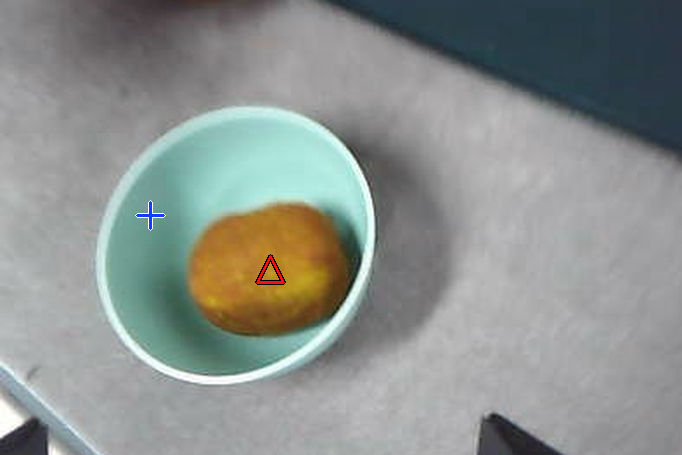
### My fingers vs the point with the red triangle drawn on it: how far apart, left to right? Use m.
right by 0.003

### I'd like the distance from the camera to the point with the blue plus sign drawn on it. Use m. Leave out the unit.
0.352

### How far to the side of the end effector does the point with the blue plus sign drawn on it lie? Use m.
left by 0.052

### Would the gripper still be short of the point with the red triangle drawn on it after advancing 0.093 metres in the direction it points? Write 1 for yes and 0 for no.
1

